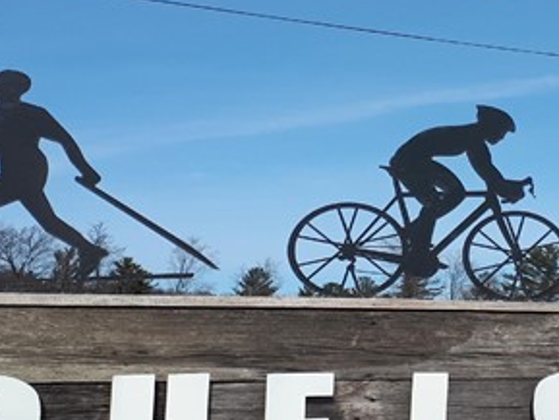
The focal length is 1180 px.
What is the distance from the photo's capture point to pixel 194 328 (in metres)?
3.42

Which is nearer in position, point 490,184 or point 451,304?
point 451,304

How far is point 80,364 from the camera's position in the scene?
331 centimetres

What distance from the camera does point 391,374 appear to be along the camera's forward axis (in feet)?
11.7

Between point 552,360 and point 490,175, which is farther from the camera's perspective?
point 490,175

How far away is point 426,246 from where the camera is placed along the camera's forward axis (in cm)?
433

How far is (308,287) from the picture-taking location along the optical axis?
14.2 feet

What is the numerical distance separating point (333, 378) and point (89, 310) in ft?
2.43

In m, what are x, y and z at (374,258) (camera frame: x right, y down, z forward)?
(0.36, 0.18, 4.43)

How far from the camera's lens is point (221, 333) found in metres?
3.43

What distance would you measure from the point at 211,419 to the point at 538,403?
1044 millimetres

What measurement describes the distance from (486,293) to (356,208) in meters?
0.61

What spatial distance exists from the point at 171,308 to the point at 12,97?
1023 mm

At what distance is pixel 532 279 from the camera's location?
4.52 metres

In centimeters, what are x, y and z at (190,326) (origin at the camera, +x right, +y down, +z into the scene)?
(-26, 34, 342)

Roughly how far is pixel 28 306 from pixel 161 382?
0.43m

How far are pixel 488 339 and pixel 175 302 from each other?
1.01 m

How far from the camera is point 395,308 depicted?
11.8ft

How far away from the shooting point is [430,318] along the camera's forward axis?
11.9ft

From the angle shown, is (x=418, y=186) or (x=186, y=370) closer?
(x=186, y=370)

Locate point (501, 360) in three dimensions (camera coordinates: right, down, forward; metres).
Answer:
(0.70, 0.47, 3.68)
